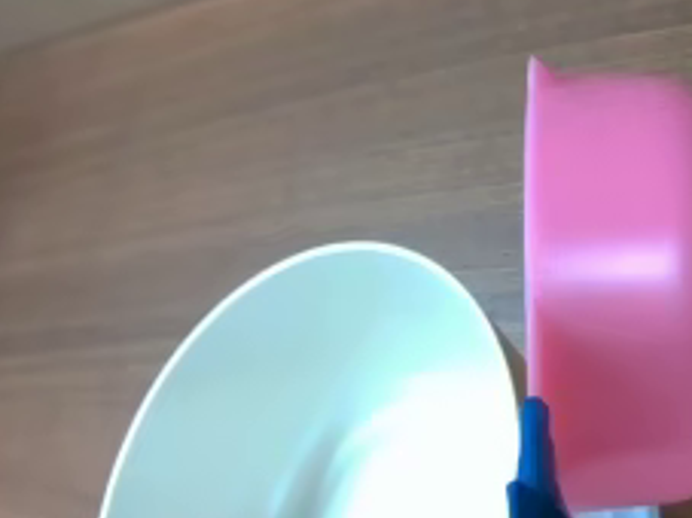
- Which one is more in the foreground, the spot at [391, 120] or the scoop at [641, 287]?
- The scoop at [641, 287].
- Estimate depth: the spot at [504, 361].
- 26.4 cm.
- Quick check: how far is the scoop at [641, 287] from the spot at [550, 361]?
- 1.5 cm.
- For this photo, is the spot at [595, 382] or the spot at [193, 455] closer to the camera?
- The spot at [595, 382].
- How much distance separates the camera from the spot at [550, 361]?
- 12.6 cm.
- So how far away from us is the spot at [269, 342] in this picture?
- 36.1 cm.
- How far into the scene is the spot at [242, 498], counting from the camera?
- 37.2 cm.
